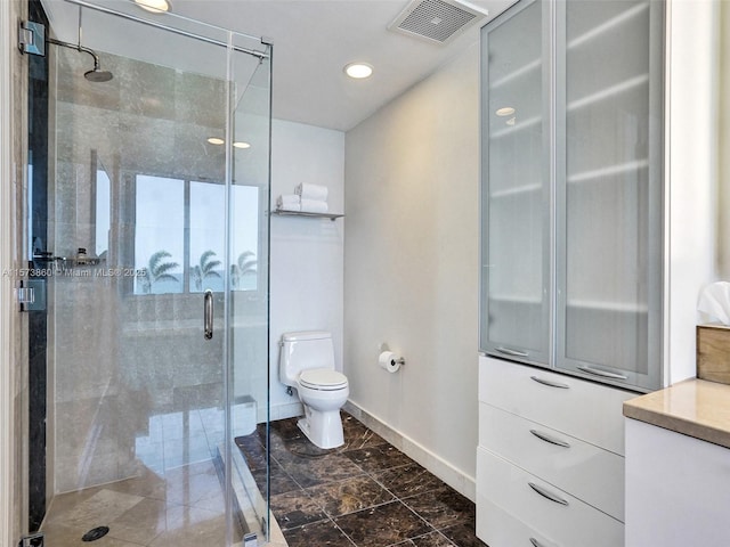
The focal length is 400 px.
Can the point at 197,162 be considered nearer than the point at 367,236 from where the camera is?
Yes

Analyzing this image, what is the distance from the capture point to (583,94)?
1453mm

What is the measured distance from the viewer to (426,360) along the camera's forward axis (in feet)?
8.38

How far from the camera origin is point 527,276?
5.43 feet

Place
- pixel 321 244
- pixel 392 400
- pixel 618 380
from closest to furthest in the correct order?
pixel 618 380, pixel 392 400, pixel 321 244

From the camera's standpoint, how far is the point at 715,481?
924 millimetres

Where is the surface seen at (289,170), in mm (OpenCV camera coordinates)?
(-653, -888, 3404)

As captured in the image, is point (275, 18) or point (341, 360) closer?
point (275, 18)

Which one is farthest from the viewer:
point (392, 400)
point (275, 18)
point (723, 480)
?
point (392, 400)

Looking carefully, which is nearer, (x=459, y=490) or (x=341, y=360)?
(x=459, y=490)

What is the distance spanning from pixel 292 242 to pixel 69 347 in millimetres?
1764

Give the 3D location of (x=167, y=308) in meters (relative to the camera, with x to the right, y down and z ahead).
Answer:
(-1.14, 0.20, 2.29)

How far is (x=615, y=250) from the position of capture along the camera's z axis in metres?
1.36

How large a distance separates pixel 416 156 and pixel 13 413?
2412 millimetres

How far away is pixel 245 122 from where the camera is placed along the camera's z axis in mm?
2256

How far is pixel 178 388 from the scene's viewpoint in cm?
234

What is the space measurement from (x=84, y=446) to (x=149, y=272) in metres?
0.98

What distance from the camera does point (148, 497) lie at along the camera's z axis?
208 cm

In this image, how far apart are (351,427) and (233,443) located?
3.89ft

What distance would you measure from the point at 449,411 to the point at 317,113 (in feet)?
7.99

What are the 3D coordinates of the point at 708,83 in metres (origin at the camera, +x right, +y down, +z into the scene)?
(1.22, -0.67, 1.40)

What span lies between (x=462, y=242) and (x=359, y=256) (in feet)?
4.13

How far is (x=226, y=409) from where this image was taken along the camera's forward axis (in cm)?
230
